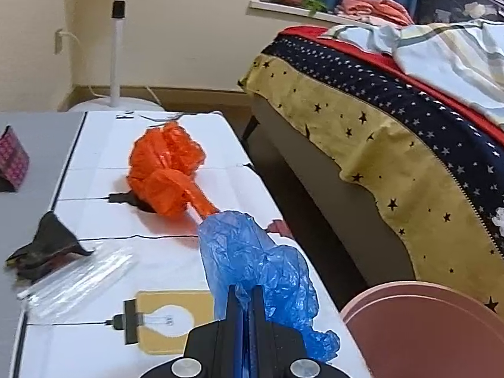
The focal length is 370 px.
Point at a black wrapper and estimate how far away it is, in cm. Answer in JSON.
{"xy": [46, 247], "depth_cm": 27.2}
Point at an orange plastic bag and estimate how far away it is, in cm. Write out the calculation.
Position in the image: (165, 168)
Edges: (127, 182), (199, 166)
Apparent size = sqrt((199 - 127)^2 + (182 - 166)^2) = 74 px
Real size ≈ 7.6 cm
Depth = focal length * real size / apparent size = 370 * 7.6 / 74 = 38.0 cm
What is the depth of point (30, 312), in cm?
22.9
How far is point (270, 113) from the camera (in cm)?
107.6
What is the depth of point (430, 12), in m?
2.052
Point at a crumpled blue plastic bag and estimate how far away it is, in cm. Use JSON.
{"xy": [263, 274], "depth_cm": 12.4}
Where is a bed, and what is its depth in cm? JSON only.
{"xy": [454, 149], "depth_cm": 41.6}
